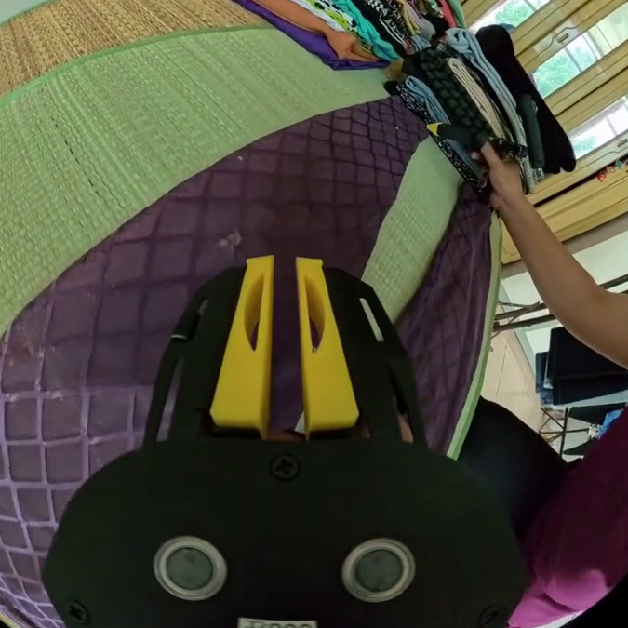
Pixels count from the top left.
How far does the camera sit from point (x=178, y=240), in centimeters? 17.9 cm.
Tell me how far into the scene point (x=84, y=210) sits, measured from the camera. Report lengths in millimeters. 145 mm.
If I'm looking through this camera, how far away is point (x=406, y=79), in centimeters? 42.9 cm.
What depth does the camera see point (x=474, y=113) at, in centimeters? 40.6 cm.
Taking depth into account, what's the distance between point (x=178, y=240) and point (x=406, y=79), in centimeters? 63.5 cm.
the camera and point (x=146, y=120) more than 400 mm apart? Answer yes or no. No.
